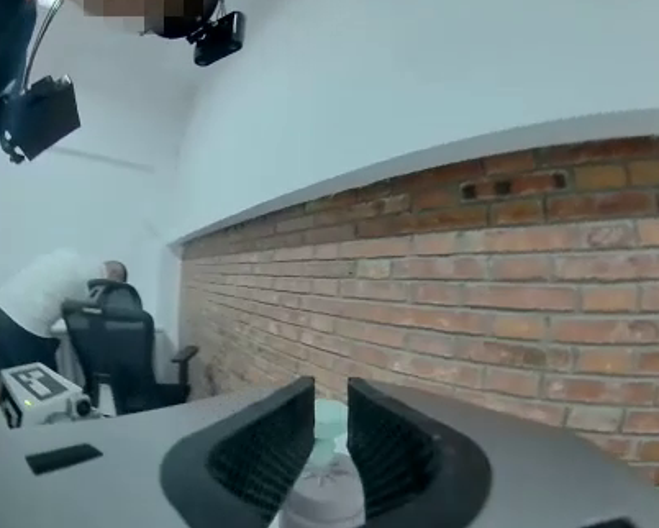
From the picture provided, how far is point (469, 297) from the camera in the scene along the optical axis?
49.7 centimetres

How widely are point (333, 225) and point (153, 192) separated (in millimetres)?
2169

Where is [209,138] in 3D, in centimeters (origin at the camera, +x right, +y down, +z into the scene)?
(-80.5, -83.5, 145.5)

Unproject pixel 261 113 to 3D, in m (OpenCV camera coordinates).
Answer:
(-0.294, -0.645, 0.951)

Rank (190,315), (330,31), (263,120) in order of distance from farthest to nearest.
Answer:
(190,315) > (263,120) > (330,31)

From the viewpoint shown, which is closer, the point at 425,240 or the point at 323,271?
the point at 425,240

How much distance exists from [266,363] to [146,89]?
2857 mm

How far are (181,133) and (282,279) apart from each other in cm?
233.5

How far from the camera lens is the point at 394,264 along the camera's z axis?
0.64m

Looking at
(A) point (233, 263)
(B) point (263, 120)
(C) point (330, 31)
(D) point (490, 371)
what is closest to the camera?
(D) point (490, 371)

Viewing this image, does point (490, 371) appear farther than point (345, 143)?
No

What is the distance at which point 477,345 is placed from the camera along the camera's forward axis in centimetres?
47.3

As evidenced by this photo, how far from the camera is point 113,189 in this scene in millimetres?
1766

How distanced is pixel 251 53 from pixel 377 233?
141.4 centimetres

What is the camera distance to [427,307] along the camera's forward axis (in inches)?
22.28

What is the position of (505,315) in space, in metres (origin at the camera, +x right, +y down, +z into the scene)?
(0.362, 0.107, 0.441)

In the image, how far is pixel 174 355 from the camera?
2029mm

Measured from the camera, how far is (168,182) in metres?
2.14

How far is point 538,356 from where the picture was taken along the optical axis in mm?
385

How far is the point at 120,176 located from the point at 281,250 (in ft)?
6.67

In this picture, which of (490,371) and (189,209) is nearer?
(490,371)

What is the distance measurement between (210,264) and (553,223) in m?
1.69

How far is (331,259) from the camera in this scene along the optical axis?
0.79 metres
